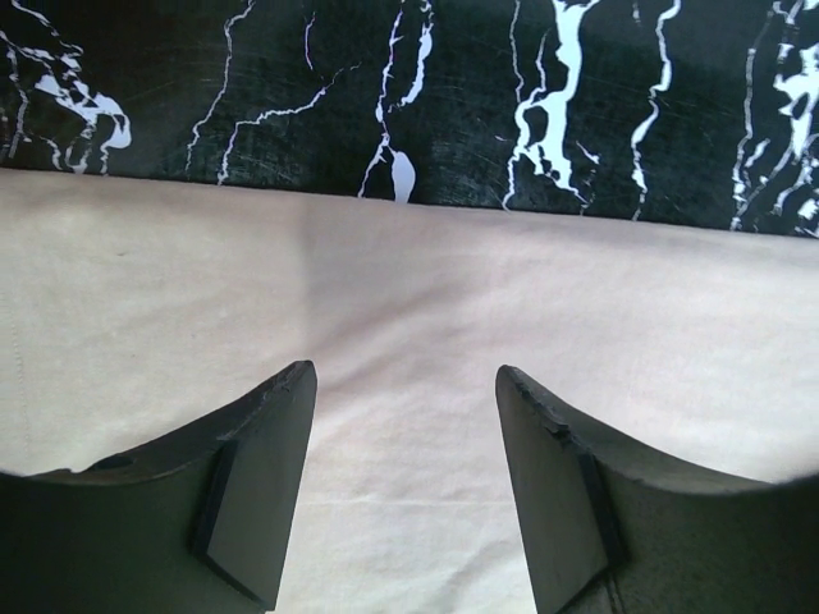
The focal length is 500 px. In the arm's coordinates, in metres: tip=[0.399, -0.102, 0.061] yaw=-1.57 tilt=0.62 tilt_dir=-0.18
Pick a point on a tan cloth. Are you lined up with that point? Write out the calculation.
Tan cloth: at (158, 299)
Spot straight below the gripper: (390, 330)
Error right in the picture ≈ -0.086 m
Error up in the picture ≈ 0.013 m
Picture right, in the arm's axes = (cos(yaw), sin(yaw)) = (cos(-1.57), sin(-1.57)) = (0.001, -1.000)
Picture up, in the arm's axes = (-sin(yaw), cos(yaw)) = (1.000, 0.001)
Move = error right * picture right + error up * picture up = -0.086 * (0.001, -1.000) + 0.013 * (1.000, 0.001) = (0.013, 0.086) m
Target = tip + move = (0.399, -0.102) + (0.013, 0.086) = (0.412, -0.016) m
Length of the move = sqrt(0.013^2 + 0.086^2) = 0.087 m
Lined up (within 0.02 m)? 0.087 >= 0.02, so no
